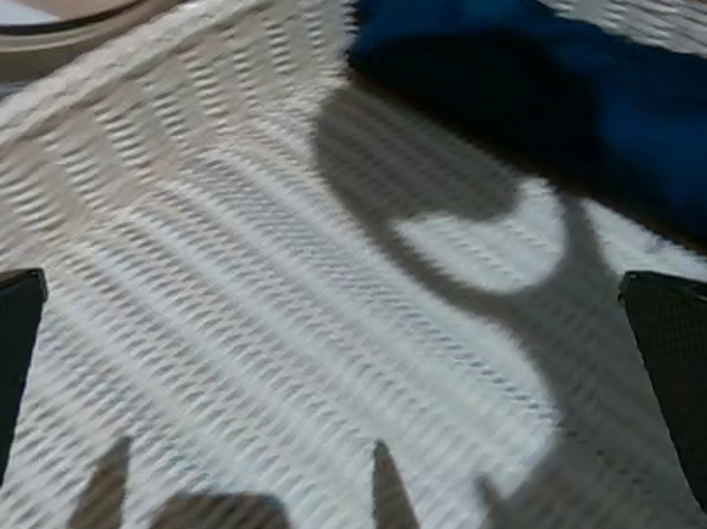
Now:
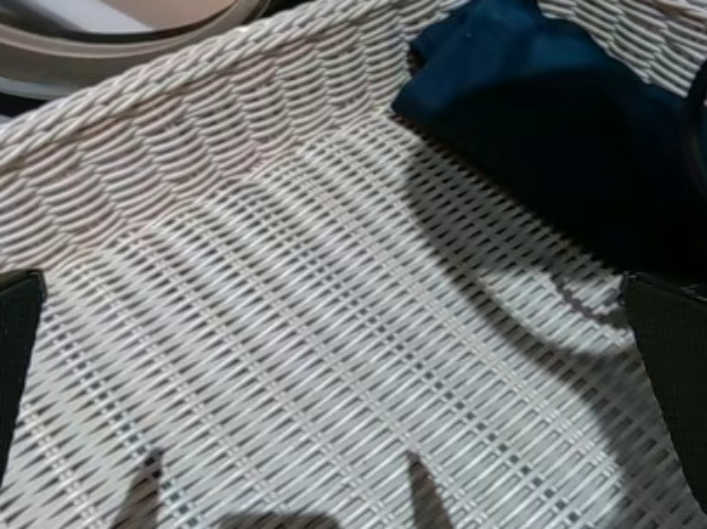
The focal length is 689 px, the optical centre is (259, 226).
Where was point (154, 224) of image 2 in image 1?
[125, 212]
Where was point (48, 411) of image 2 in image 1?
[47, 415]
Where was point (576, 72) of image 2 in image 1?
[509, 19]
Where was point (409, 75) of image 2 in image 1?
[352, 37]
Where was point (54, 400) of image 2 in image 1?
[52, 403]
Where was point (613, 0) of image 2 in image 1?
out of view
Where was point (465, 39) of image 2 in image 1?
out of view
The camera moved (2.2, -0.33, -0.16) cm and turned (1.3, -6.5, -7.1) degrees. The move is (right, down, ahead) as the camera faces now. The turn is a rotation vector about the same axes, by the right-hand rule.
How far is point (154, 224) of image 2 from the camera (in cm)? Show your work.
Match in image 1: (125, 212)
Lens distortion: small
With the camera's turn undone = (125, 212) rotated by (-1.3, 6.5, 7.1) degrees = (206, 216)
Shift in x = 206 - 154 = 52 px
Pixels from centre = 206 - 259 = -53 px
Depth = (focal length × move right - pixels from centre × move ahead) / shift = (689 × 2.2 - (-53) × (-0.16)) / 52 = (1515.8 - 8.48) / 52 = 1507.32 / 52 = 29.0 cm
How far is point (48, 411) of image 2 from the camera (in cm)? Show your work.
Match in image 1: (47, 415)
Lens distortion: small
With the camera's turn undone = (47, 415) rotated by (-1.3, 6.5, 7.1) degrees = (107, 404)
Shift in x = 107 - 48 = 59 px
Pixels from centre = 107 - 259 = -152 px
Depth = (focal length × move right - pixels from centre × move ahead) / shift = (689 × 2.2 - (-152) × (-0.16)) / 59 = (1515.8 - 24.32) / 59 = 1491.48 / 59 = 25.3 cm
